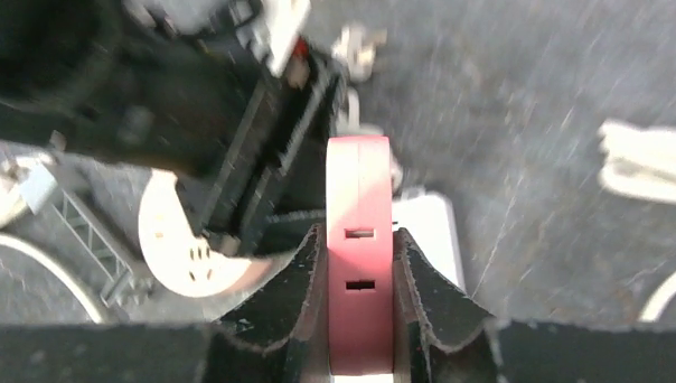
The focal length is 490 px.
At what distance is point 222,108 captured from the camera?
197mm

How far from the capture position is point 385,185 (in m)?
0.120

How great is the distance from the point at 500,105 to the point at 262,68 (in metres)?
0.167

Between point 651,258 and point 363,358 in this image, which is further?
point 651,258

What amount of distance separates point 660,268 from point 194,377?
28.6cm

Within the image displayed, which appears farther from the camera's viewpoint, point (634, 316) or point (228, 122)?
point (634, 316)

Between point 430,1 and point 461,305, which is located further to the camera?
point 430,1

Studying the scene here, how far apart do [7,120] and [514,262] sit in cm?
25.0

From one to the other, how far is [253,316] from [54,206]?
37.5cm

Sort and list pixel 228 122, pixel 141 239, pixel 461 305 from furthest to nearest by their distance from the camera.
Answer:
1. pixel 141 239
2. pixel 228 122
3. pixel 461 305

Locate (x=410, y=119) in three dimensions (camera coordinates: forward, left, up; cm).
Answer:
(31.5, -4.8, 4.8)

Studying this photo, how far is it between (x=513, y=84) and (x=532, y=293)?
0.127 meters

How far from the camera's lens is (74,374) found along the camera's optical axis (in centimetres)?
3.4

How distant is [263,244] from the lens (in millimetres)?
233

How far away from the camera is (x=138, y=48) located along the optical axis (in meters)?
0.175

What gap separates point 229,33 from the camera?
197 mm

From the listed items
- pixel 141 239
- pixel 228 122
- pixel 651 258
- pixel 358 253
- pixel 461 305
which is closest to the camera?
pixel 461 305

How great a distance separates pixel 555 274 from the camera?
0.886 feet

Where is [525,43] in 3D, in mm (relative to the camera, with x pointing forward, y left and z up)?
(293, -118, 93)

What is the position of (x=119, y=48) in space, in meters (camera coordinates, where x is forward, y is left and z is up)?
(0.166, 0.073, 0.048)

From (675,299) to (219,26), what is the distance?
0.867ft

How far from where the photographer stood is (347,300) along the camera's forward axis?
0.388 feet

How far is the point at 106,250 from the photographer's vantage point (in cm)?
37.9
